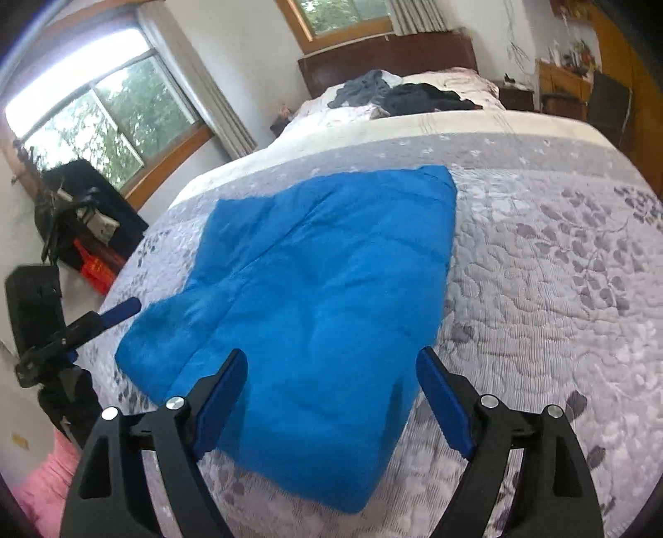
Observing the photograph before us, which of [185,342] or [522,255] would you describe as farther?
[522,255]

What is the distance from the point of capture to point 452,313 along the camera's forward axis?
9.26 inches

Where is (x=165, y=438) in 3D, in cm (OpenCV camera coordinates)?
(-4.8, 4.5, 5.2)

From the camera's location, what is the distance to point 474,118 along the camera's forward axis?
0.446 meters

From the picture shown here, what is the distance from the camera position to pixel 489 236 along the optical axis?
0.874 ft

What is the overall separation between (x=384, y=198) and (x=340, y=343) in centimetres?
15.3

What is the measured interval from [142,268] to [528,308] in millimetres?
863

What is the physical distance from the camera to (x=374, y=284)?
0.601 feet

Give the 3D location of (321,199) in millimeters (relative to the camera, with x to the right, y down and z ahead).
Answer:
(-10, -85, 248)

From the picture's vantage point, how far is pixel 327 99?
1976 mm

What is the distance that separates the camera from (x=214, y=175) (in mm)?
833

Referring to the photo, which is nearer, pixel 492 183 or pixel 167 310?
pixel 167 310

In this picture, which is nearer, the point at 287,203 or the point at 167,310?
the point at 167,310

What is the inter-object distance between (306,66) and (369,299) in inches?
121.04

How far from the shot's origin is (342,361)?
150mm

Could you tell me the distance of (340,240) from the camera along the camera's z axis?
21.4cm

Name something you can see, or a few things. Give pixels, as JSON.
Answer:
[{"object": "bedspread", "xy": [560, 269]}, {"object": "window", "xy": [104, 120]}, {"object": "wooden headboard", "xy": [390, 54]}]

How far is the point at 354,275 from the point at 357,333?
4.8 cm
